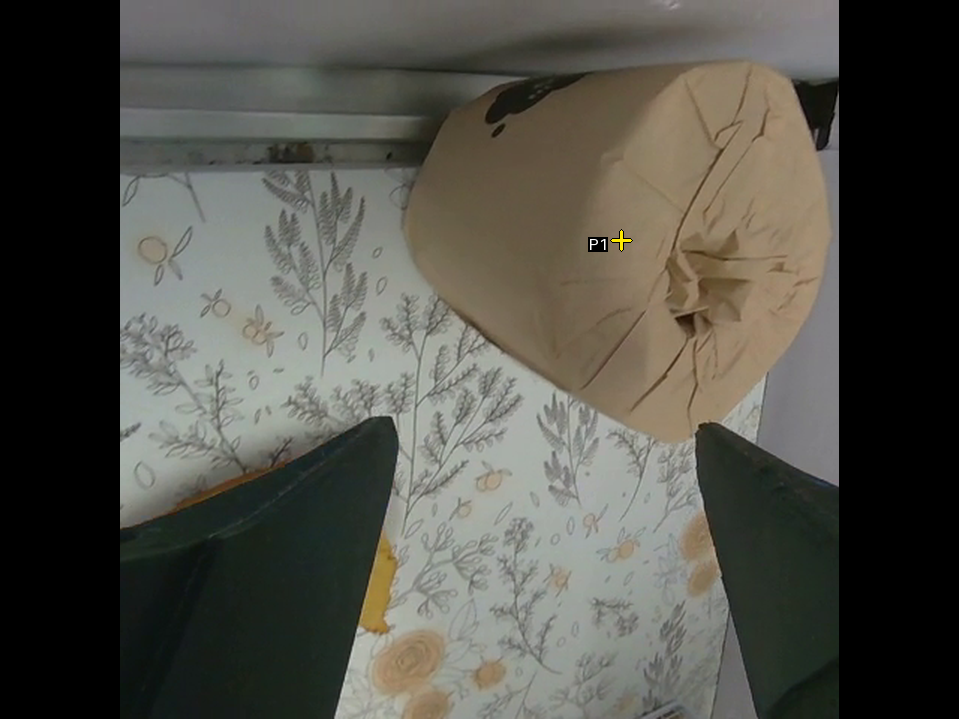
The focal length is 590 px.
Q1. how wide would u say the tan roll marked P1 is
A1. 0.096 metres

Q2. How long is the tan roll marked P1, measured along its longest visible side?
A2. 0.151 metres

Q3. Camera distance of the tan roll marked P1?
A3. 0.150 metres

